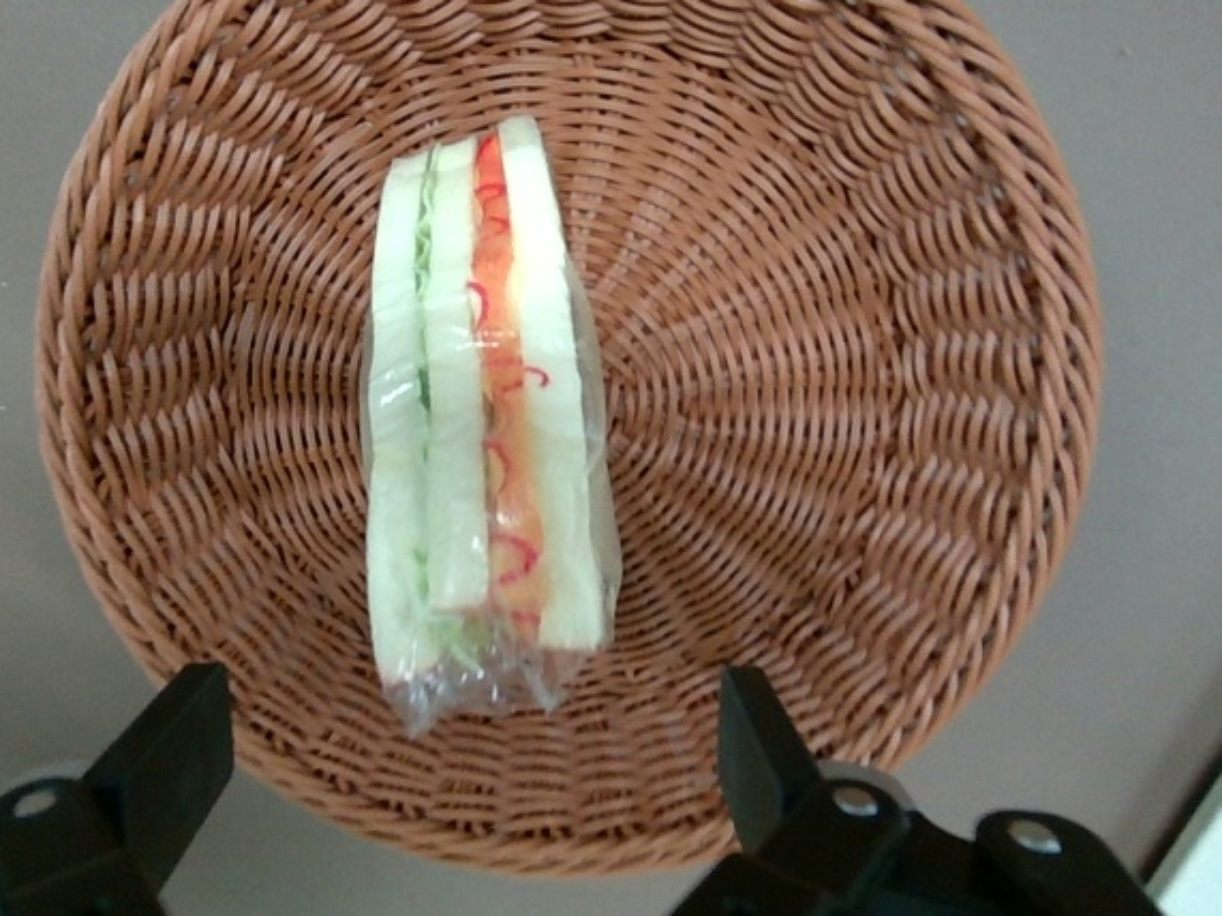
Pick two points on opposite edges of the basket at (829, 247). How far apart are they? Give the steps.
Real size ≈ 29.0 cm
Edge pixels: (39, 382), (1098, 382)
Apparent size = 1098 - 39 = 1059 px
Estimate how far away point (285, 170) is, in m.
0.259
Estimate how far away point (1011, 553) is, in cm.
22.9
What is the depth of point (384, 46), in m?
0.239
